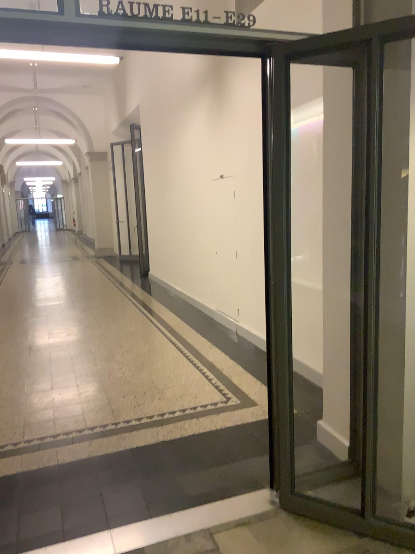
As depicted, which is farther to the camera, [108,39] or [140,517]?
[140,517]

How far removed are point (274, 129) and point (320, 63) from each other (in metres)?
0.39

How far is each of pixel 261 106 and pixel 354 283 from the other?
862 mm

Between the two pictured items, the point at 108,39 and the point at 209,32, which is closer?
the point at 108,39

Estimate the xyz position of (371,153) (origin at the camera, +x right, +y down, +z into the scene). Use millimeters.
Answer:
(664, -471, 1848)

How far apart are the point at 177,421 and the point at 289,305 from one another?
57.2 inches

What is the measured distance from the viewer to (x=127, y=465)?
2619 millimetres

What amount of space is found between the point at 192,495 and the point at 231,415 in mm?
923

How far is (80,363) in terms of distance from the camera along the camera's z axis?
171 inches

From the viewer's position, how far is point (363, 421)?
197 cm

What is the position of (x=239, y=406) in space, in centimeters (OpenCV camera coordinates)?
(24, 98, 333)

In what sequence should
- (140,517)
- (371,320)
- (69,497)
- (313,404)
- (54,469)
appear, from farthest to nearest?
1. (313,404)
2. (54,469)
3. (69,497)
4. (140,517)
5. (371,320)

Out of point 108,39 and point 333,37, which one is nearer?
point 108,39

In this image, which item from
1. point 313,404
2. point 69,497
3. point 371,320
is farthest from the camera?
point 313,404

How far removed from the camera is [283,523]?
2148 millimetres

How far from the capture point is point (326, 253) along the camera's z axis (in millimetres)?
1931

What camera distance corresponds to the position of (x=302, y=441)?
276 centimetres

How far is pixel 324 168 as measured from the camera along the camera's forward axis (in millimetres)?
1911

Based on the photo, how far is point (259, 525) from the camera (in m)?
2.13

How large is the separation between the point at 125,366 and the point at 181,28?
311 centimetres

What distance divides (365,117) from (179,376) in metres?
2.71

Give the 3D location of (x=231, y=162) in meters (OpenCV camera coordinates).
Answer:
(0.26, -1.15, 4.85)

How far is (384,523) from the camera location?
204cm
